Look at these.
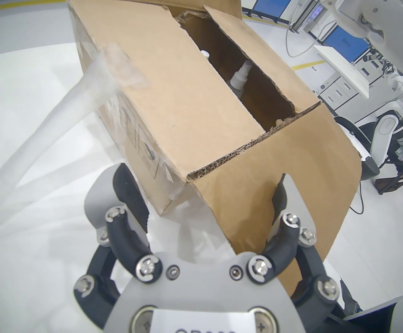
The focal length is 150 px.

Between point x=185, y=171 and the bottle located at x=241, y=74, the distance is 237 millimeters.
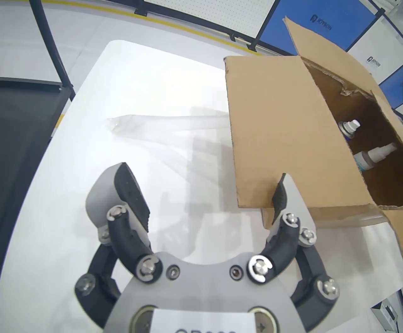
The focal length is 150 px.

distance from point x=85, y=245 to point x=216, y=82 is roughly 427 millimeters
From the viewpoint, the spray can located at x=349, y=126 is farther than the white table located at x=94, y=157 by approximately 61 millimeters.
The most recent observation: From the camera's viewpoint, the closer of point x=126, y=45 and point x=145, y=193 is point x=145, y=193.
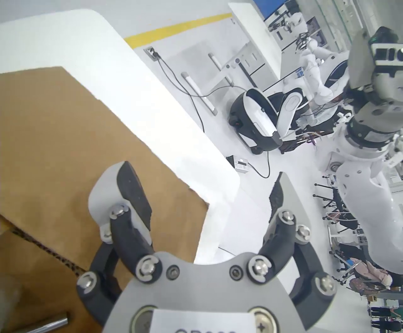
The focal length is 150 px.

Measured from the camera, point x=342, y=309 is 2517 millimeters away.
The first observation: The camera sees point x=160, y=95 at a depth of 126 millimeters.
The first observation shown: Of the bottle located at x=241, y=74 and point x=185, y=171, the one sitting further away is the bottle located at x=241, y=74.
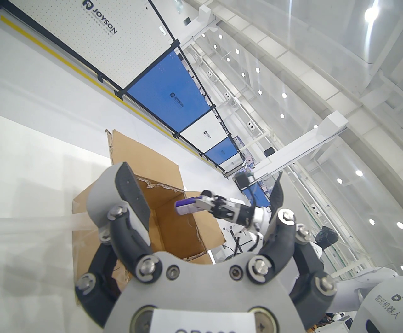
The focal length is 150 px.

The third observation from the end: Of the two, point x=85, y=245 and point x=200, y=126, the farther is point x=200, y=126.
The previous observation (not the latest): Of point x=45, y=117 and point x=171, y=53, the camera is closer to point x=45, y=117.
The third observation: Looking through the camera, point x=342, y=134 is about 232 millimeters away.
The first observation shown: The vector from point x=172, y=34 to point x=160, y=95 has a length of 101 millimeters.
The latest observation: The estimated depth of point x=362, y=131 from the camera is 5265 millimeters.
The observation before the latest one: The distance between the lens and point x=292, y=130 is 2149 millimeters.
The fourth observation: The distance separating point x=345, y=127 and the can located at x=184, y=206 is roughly 8023 millimeters.
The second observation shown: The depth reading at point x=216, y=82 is 396 millimeters.
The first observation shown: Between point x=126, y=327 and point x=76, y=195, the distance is 223 millimeters.
